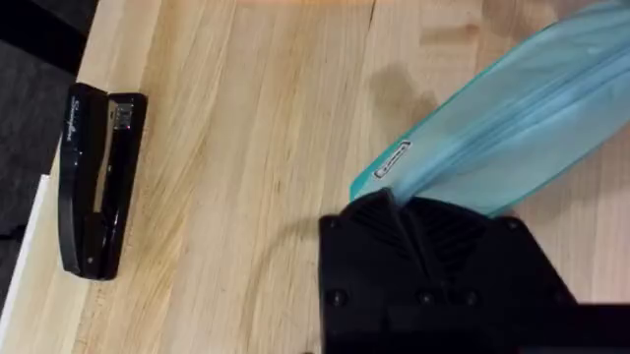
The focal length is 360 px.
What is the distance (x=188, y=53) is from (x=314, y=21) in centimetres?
13.4

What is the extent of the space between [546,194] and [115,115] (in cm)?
38.0

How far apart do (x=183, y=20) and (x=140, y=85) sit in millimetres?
82

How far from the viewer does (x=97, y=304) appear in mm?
341

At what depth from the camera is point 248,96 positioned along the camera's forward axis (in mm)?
340

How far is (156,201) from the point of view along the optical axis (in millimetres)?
345

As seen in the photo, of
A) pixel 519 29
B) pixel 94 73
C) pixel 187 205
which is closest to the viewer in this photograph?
pixel 519 29

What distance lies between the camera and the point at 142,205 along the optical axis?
348mm

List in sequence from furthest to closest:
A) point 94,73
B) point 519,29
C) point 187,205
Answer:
point 94,73 → point 187,205 → point 519,29

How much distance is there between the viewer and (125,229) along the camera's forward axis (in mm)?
348

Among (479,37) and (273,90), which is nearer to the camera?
(479,37)

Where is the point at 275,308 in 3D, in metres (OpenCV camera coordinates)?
(-0.031, 0.106, 0.297)

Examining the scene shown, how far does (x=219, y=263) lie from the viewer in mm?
317

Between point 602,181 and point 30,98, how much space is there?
2014 mm

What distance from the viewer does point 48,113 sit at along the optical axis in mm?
1555

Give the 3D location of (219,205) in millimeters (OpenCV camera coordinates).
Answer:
(-85, 22, 327)

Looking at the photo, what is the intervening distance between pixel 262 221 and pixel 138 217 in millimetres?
129

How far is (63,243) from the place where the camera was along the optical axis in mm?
311

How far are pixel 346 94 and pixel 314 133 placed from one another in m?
0.043

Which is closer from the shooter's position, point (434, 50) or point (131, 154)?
point (434, 50)

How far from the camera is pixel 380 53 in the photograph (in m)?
0.314

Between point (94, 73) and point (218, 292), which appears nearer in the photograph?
point (218, 292)

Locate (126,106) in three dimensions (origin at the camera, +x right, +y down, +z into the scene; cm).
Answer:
(-18.5, -7.4, 35.7)
